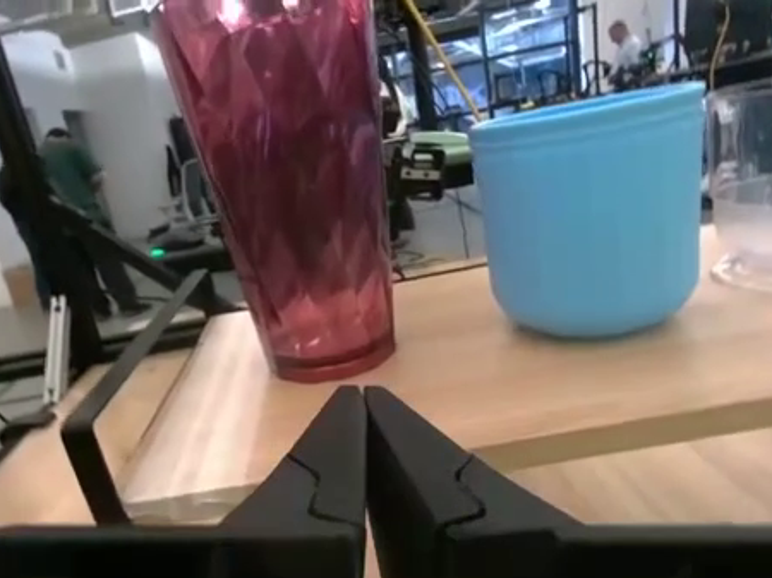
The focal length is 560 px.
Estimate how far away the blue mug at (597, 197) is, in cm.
21.5
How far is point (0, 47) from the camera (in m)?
0.678
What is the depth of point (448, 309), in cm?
30.2
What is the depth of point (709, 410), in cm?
17.7
